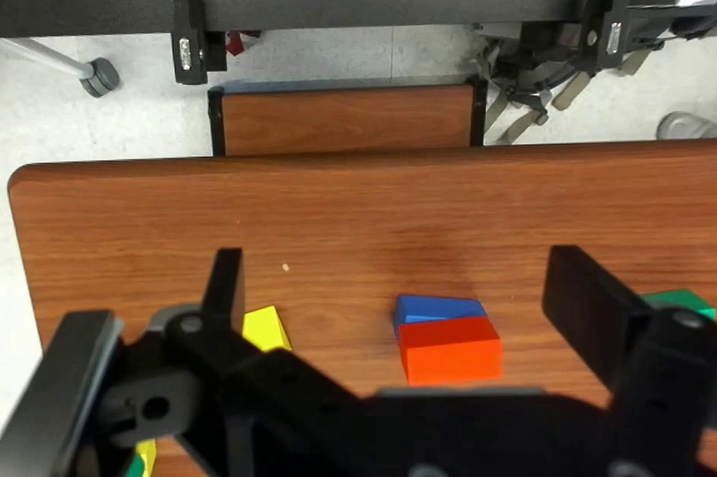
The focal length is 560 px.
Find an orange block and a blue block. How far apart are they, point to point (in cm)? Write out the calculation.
Orange block: at (451, 348), depth ≈ 36.7 cm
Blue block: at (416, 308), depth ≈ 40.1 cm
Offset across the image ≈ 2.5 cm
Depth offset = 40.1 − 36.7 = 3.4 cm
Total distance = √(offset across the image² + depth offset²) = √(2.5² + 3.4²) = 4.2 cm
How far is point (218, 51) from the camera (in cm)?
45.3
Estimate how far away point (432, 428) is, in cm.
8.2
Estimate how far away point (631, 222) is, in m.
0.393
